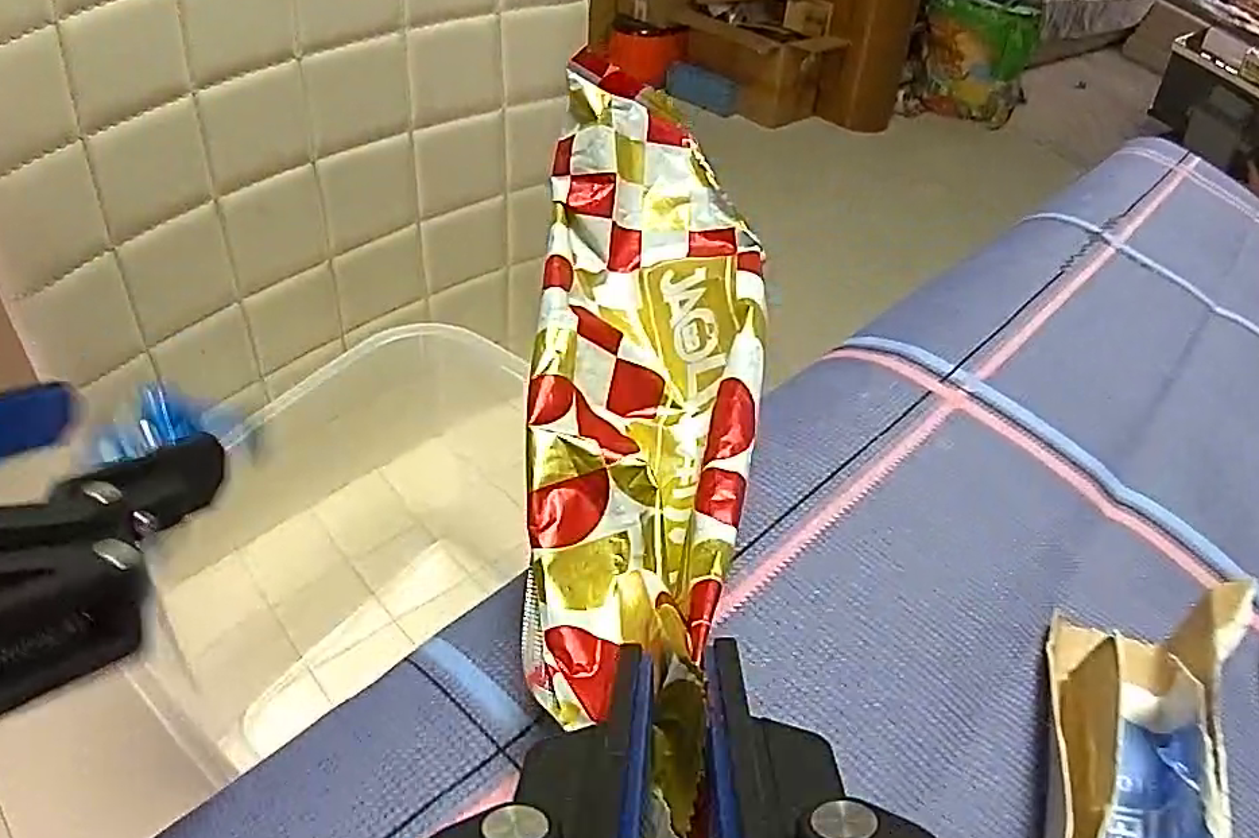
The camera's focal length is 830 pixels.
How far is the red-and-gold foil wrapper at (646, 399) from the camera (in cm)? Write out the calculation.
Physical span: about 4.3 cm
Opposite edges: (529, 387), (755, 412)
Span in the image = sqrt((755 - 529)^2 + (412 - 387)^2) = 227 px
Depth = focal length * physical span / span in the image = 830 * 4.3 / 227 = 15.7 cm
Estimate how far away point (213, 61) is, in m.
0.34
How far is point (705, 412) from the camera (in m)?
0.15
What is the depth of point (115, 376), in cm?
38.0
